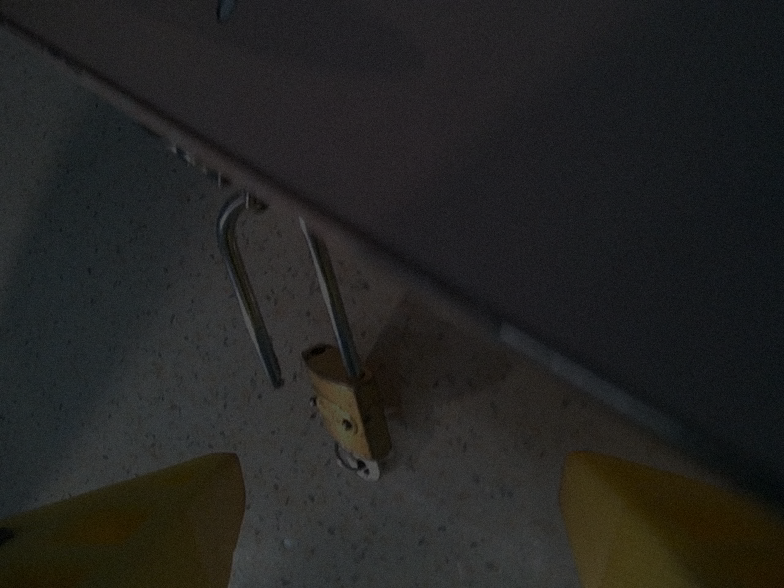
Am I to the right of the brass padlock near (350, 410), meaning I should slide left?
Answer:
yes
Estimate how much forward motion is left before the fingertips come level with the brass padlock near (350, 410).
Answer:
3.6 centimetres from the fingertips.
